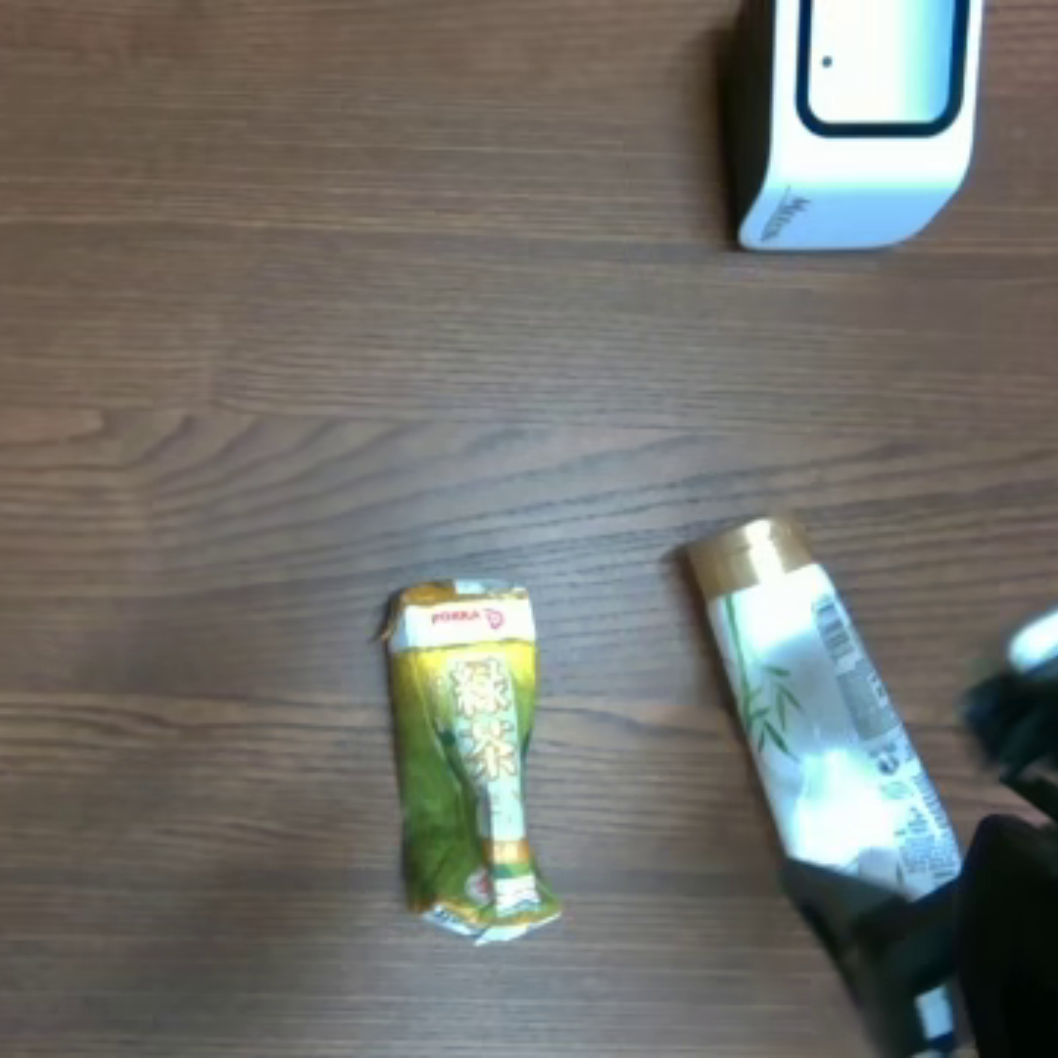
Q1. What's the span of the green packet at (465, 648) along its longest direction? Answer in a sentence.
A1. Taking its longest dimension, the green packet at (465, 648) measures about 136 millimeters.

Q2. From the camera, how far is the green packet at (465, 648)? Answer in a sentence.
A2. The green packet at (465, 648) is at a depth of 371 millimeters.

